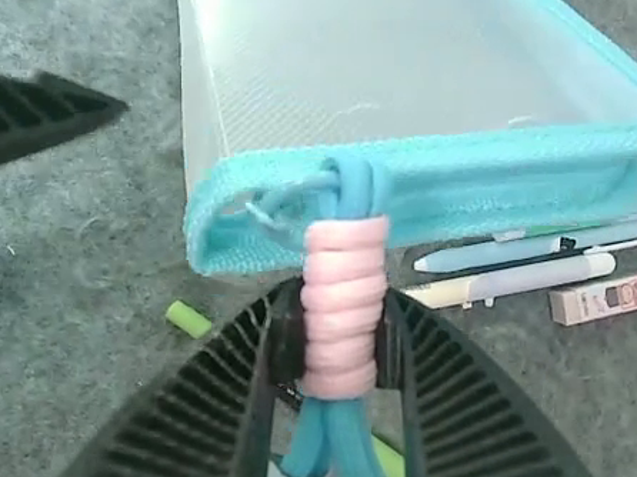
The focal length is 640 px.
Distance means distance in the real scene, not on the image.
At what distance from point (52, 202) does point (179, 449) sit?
0.226 metres

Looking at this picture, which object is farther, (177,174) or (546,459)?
(177,174)

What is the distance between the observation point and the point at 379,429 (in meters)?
0.308

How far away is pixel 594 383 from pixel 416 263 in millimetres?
111

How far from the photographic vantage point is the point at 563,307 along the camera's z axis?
0.308 meters

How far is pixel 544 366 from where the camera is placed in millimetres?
314

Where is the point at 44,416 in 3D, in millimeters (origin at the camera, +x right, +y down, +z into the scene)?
(-116, 75, 294)

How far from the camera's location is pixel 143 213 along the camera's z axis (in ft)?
0.968

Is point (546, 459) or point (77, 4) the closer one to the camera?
point (546, 459)

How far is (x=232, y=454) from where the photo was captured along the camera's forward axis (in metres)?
0.092

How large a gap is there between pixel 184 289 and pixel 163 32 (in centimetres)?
11.6

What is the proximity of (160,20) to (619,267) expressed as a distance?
9.93 inches

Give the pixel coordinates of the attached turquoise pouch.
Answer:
(386,47)

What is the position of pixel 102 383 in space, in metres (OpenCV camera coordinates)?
(-0.093, 0.062, 0.295)

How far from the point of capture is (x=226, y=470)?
0.089 m

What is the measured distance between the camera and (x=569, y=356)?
315mm

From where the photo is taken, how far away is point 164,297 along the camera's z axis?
0.974 feet

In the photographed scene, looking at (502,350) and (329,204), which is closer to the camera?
(329,204)
